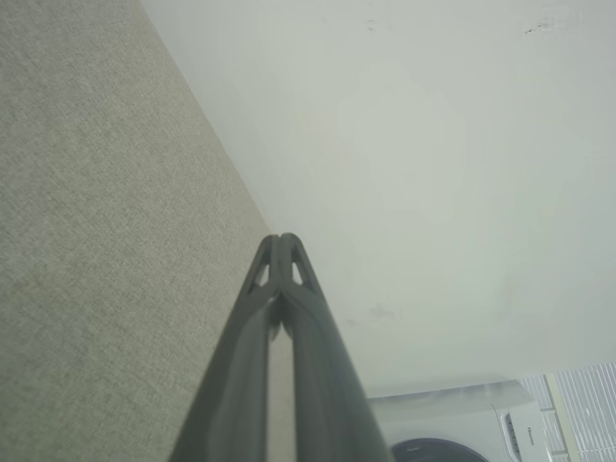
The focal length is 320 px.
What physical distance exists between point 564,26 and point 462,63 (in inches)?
6.36

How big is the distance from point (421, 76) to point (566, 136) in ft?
1.02

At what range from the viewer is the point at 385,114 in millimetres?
585

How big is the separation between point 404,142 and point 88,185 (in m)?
0.56

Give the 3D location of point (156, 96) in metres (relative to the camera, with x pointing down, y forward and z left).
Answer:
(-0.125, 0.282, 0.140)

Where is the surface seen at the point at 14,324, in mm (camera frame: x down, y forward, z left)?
(41, 128, 126)

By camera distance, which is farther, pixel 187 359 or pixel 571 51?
pixel 571 51

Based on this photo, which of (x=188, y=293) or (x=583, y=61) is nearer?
(x=188, y=293)

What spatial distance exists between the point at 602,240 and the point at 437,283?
367mm

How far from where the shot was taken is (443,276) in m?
0.82

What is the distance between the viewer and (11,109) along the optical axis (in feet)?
0.48

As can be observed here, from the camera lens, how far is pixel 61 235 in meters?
0.16

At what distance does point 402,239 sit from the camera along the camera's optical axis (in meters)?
0.76

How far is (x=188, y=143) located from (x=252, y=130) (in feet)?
1.03

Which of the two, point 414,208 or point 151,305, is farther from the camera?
point 414,208

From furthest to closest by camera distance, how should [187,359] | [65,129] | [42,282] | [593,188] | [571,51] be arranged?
[593,188]
[571,51]
[187,359]
[65,129]
[42,282]

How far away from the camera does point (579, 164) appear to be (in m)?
0.63

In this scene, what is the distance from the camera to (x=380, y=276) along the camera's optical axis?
82.9cm

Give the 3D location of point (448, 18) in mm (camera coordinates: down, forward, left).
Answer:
(-340, 492, -226)

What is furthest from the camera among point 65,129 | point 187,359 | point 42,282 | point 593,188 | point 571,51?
point 593,188

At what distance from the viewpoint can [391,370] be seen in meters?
1.06

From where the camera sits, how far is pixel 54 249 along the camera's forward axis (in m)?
0.15

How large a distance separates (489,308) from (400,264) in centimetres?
30.6
